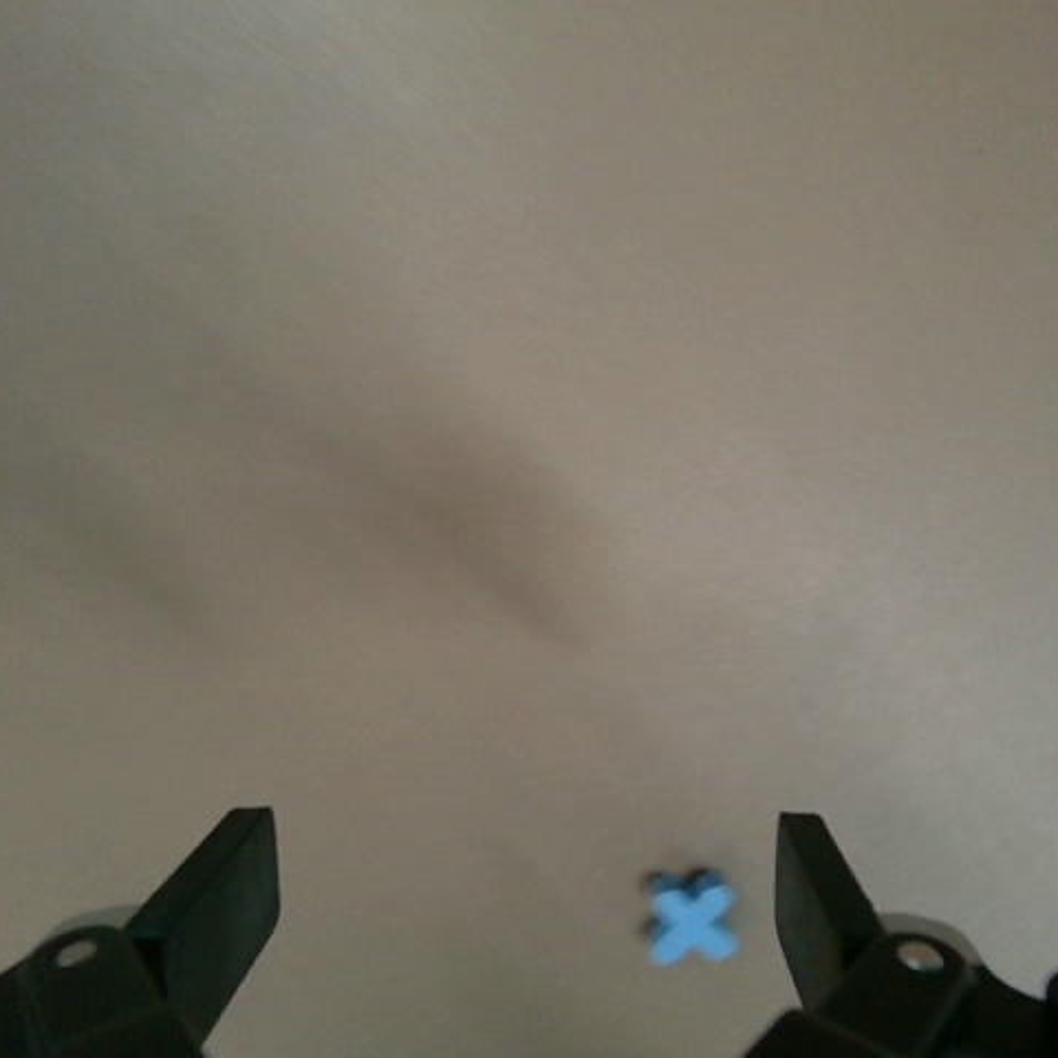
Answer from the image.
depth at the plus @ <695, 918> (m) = 0.245
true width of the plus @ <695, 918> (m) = 0.024
